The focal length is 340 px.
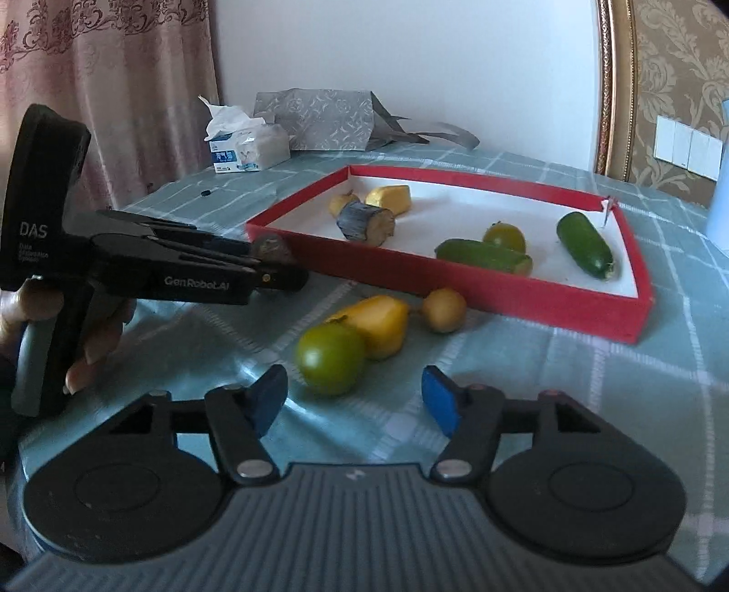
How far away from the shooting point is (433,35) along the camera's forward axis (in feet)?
2.121

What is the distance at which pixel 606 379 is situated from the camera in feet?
0.493

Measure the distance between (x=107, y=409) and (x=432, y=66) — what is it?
2.929 ft

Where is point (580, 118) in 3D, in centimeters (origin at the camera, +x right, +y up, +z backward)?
(50.8, 38.2, -56.2)

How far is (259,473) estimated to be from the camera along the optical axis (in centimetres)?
5.5

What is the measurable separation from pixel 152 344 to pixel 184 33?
1.272 metres

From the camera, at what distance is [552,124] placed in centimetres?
61.1

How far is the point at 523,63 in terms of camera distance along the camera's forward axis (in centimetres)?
57.1

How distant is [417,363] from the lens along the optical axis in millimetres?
182

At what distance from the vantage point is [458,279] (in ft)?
0.670

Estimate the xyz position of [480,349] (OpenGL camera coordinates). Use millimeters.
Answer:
(73, -35, -185)

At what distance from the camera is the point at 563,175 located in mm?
464

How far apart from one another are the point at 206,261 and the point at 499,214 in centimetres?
28.5

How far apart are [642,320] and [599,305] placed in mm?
34

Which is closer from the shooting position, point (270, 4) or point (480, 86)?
point (480, 86)

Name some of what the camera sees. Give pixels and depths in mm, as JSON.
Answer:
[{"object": "yellow fruit", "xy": [378, 321], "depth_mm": 179}, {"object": "longan", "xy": [443, 310], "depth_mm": 188}, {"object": "green tomato", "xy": [329, 358], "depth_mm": 155}]

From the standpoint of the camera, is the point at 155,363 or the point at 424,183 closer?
the point at 155,363

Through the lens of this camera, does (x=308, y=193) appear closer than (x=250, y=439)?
No
